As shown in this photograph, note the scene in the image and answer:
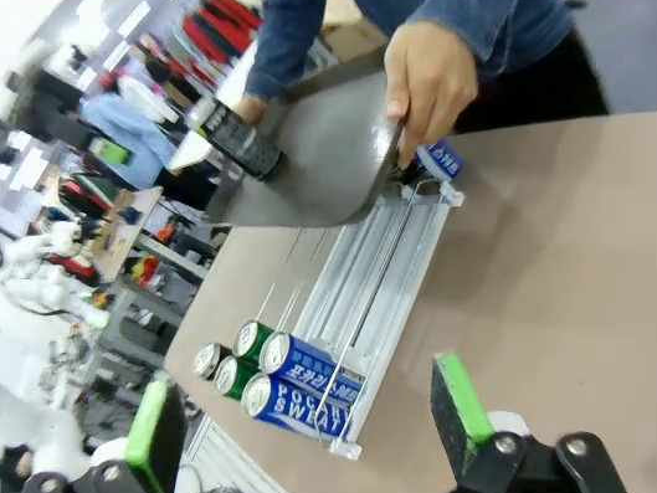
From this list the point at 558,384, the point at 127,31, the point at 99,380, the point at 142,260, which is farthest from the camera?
the point at 127,31

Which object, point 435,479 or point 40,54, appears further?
point 40,54

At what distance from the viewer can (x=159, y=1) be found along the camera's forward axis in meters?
3.952

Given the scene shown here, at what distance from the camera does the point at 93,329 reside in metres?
2.313

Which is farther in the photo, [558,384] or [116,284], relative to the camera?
[116,284]

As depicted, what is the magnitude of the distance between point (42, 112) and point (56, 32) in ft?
13.796

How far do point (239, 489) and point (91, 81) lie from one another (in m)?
4.304

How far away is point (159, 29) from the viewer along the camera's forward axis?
13.340 feet

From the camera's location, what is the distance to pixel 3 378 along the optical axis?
7.316 ft

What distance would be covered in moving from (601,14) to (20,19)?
4514 millimetres

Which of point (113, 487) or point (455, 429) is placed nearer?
point (113, 487)

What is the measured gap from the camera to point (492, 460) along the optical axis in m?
0.088

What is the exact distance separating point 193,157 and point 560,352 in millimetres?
1929

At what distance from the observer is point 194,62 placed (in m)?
4.103

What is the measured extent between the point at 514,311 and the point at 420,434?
17.0 cm

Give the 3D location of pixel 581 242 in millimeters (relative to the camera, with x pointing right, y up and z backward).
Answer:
(271, 5, -434)

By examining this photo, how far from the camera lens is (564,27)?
64.6 cm

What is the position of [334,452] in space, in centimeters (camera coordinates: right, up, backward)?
(0.7, -24.6, -50.3)

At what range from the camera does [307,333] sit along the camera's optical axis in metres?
0.693

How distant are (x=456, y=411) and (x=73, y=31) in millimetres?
4800

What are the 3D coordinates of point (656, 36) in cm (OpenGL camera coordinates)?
(142.4, 92.7, -145.2)

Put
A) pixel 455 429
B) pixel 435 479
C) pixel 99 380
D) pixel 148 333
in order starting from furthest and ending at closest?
pixel 148 333
pixel 99 380
pixel 435 479
pixel 455 429

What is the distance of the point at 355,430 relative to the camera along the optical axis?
52.8 centimetres
